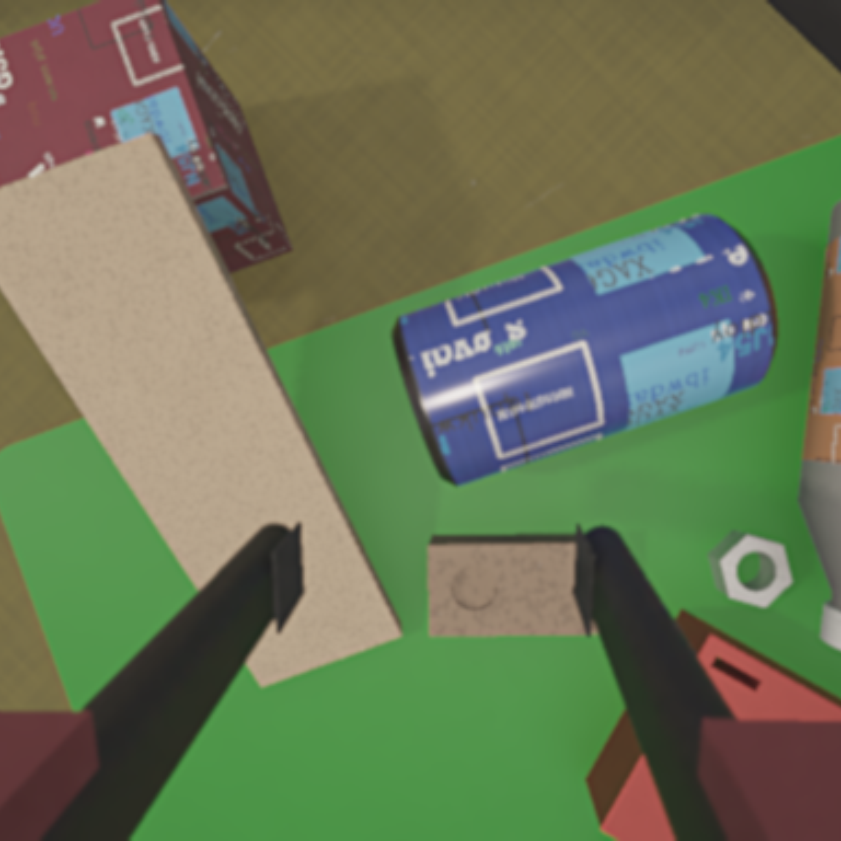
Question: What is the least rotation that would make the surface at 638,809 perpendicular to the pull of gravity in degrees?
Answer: 0°

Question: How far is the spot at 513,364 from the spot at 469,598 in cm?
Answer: 10.1 cm

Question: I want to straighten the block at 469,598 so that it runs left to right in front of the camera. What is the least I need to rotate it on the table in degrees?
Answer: 1°

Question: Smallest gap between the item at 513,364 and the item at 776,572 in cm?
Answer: 6.0 cm

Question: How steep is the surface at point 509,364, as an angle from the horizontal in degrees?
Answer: 2°

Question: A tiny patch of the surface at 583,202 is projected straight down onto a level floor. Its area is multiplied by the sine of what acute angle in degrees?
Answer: 90°

